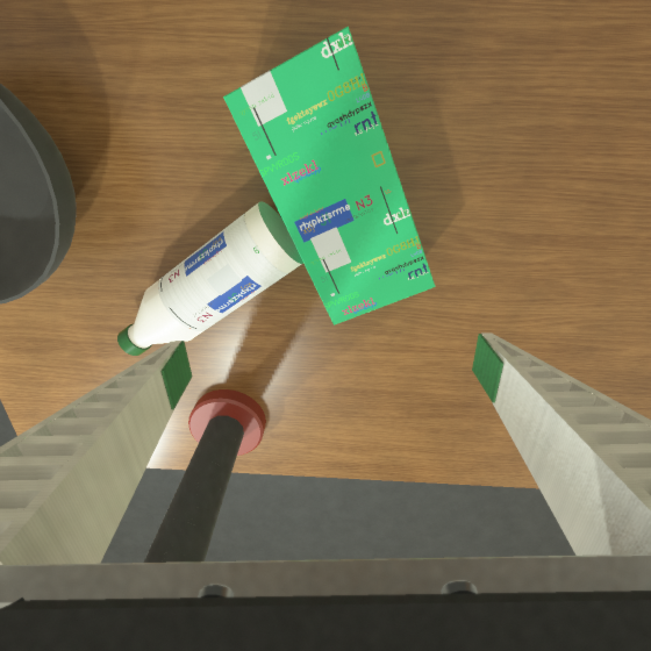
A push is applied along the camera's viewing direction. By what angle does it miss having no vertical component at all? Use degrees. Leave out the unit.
63

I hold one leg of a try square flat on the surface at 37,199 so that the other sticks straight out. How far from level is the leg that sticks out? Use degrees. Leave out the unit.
90

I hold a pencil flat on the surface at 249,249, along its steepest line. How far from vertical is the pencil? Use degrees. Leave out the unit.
76

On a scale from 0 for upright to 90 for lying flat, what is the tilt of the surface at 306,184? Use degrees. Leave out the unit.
90

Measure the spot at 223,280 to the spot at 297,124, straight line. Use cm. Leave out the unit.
13.2

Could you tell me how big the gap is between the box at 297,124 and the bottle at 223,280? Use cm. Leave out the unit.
0.7

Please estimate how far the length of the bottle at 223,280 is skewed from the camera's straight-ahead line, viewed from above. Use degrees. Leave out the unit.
50

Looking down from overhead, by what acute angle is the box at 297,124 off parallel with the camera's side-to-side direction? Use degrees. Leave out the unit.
66

